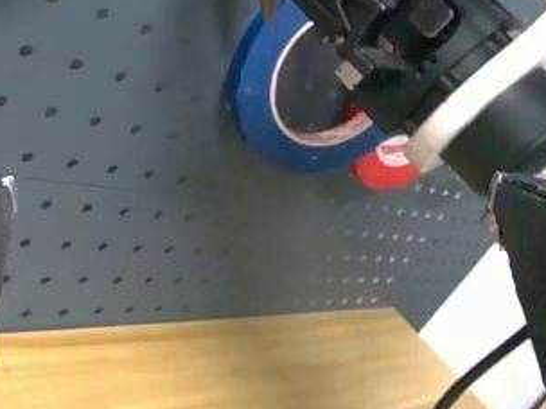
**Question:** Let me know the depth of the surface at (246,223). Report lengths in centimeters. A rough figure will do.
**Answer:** 44 cm

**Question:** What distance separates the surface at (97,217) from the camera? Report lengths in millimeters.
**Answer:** 354 mm

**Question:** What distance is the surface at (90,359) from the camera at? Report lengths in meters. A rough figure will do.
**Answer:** 0.40 m

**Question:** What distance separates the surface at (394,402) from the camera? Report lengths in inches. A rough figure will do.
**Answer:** 21 in

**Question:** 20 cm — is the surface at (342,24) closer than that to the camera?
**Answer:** Nope

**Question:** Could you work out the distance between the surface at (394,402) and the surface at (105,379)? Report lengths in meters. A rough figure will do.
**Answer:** 0.24 m

